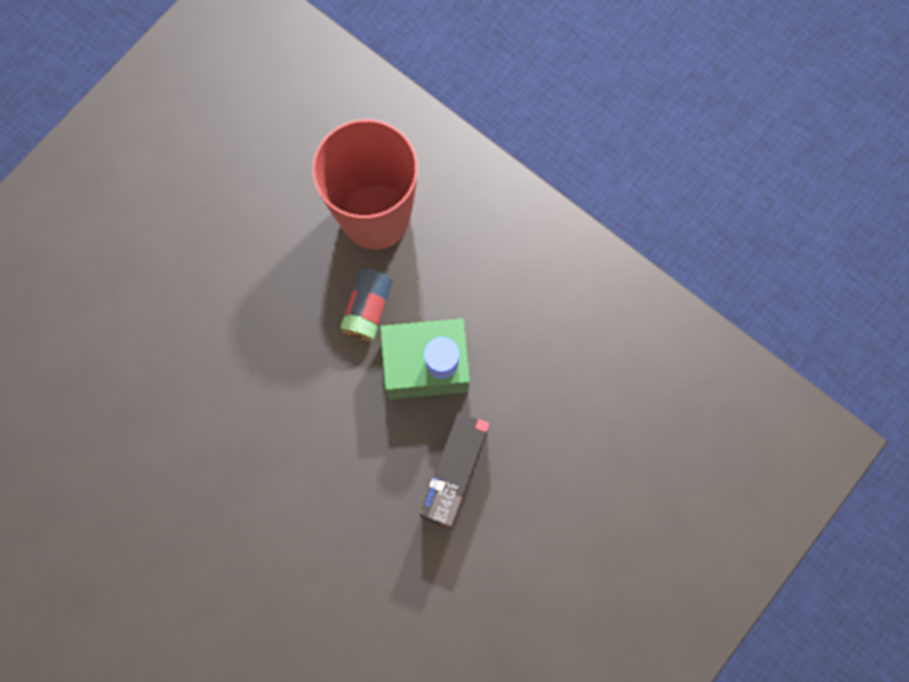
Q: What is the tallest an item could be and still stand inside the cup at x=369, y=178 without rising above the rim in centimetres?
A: 12.4 cm
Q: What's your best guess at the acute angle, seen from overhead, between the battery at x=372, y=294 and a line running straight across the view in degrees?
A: 73°
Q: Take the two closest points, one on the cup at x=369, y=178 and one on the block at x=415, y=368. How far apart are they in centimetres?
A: 8.4 cm
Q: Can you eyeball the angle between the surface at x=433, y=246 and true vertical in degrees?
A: 90°
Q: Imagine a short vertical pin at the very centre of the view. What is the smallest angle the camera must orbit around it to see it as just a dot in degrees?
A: 13°
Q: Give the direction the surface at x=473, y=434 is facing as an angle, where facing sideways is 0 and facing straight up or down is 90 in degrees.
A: 90°
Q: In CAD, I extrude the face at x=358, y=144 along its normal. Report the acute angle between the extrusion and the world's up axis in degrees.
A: 85°
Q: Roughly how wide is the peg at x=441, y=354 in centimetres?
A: 2.9 cm
